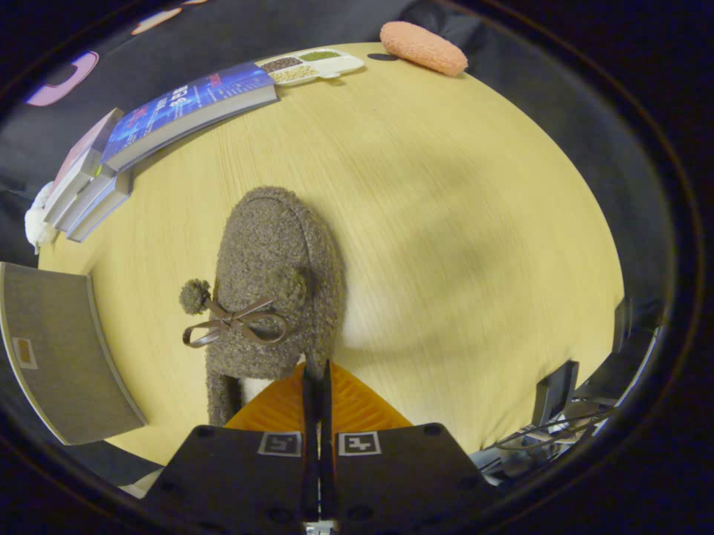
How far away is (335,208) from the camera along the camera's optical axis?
0.209 m

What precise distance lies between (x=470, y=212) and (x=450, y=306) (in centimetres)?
10.4

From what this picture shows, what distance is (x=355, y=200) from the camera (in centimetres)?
21.1

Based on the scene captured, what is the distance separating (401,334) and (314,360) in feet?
0.282

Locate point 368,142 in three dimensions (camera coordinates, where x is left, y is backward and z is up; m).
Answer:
(-0.017, -0.228, 0.152)

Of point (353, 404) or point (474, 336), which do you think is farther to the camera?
point (474, 336)

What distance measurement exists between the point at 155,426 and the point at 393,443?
31.2 cm

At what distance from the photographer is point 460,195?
216 millimetres

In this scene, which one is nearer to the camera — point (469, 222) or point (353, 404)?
point (353, 404)

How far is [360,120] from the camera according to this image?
237mm

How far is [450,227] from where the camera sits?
0.208 meters

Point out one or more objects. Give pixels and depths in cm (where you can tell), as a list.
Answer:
- counter [471, 223]: 21.0 cm
- fuzzy brown shoe [275, 290]

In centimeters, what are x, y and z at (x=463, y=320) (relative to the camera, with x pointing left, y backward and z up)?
(-9.2, -19.0, -5.0)

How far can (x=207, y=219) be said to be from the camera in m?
0.206

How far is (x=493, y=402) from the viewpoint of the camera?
0.173 meters

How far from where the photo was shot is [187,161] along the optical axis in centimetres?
22.5

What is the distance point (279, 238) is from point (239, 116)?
26.2 cm
